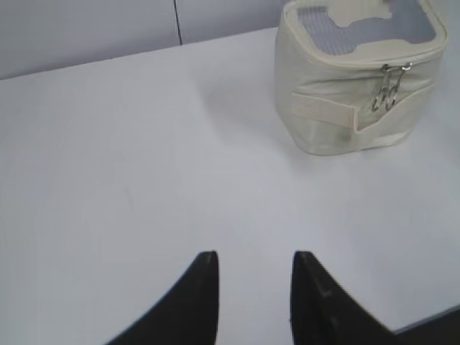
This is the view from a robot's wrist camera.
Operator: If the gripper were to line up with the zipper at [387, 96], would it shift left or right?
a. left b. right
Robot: b.
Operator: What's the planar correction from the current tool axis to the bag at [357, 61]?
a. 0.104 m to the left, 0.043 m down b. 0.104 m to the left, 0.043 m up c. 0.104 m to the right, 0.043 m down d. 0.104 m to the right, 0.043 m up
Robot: d.
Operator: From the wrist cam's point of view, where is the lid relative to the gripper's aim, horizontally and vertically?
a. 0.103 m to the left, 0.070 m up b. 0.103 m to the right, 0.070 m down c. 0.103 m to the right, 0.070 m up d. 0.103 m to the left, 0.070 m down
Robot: c.
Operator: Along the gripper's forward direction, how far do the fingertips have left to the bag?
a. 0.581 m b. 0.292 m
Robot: b.
